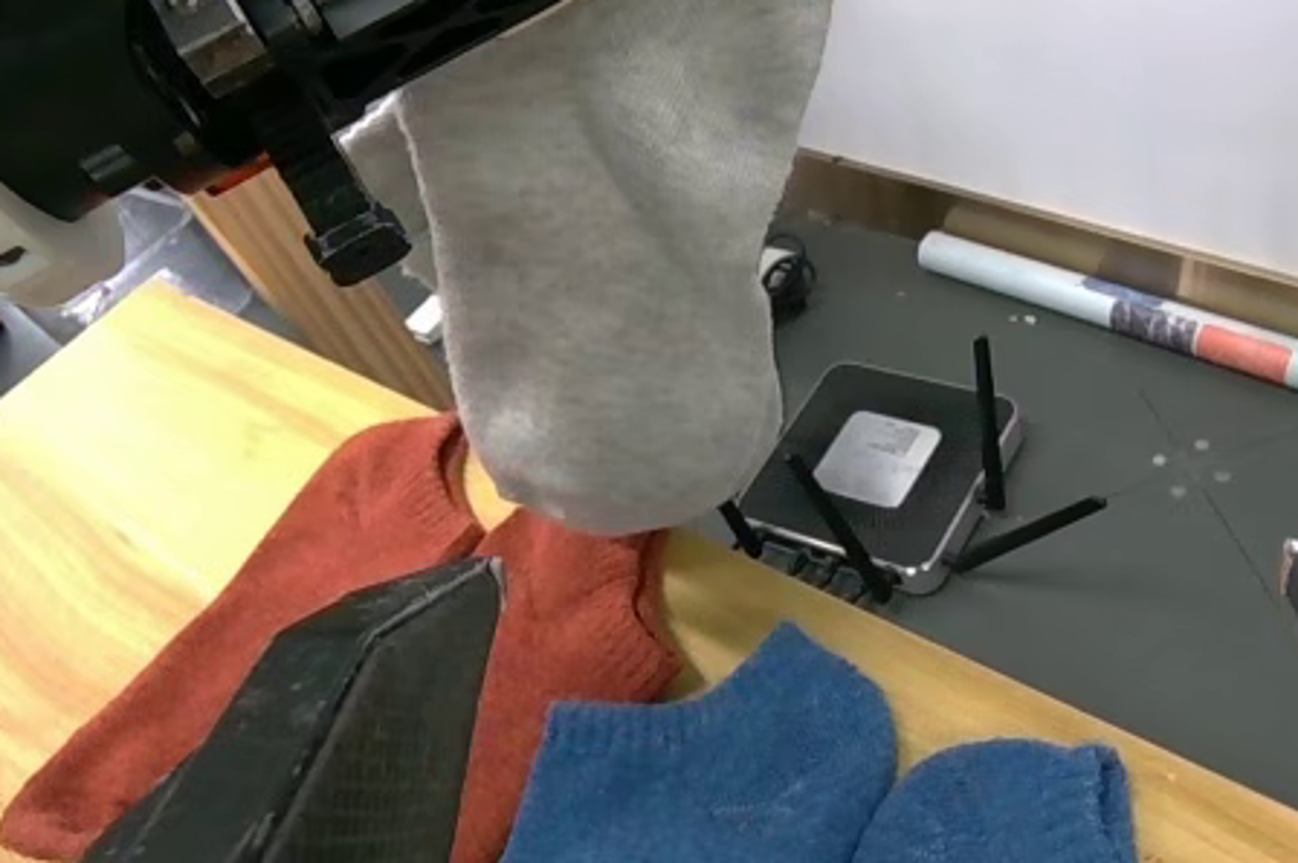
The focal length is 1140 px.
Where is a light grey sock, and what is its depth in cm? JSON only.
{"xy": [586, 418], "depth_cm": 27.3}
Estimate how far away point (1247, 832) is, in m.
0.266
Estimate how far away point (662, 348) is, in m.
0.266
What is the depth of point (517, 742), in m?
0.338
